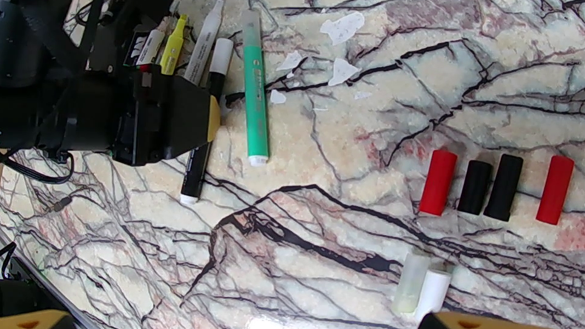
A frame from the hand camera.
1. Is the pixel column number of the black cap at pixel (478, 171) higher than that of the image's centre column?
yes
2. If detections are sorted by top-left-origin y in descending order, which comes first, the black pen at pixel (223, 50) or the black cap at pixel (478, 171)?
the black cap
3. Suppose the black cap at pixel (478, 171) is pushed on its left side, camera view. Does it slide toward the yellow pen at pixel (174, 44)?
no
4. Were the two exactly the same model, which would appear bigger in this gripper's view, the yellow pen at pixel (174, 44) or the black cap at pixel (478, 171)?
the black cap
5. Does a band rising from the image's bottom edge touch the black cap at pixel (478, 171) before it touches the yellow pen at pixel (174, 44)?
yes
